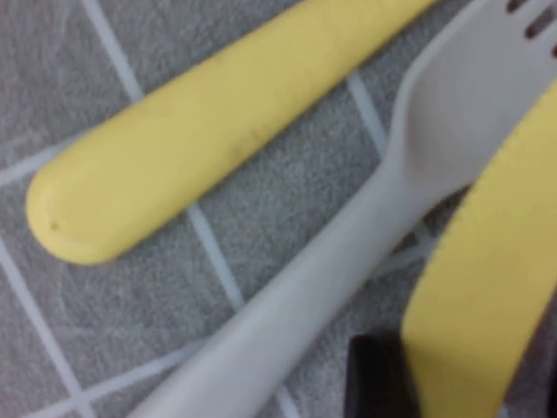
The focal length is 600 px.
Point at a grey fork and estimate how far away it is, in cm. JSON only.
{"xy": [320, 298], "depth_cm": 11.4}
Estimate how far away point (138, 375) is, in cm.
12.3
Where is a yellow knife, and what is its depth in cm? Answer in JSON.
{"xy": [478, 298], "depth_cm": 8.9}
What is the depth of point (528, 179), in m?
0.083
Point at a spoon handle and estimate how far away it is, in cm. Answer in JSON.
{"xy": [222, 139], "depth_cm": 10.9}
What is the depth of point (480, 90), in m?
0.112
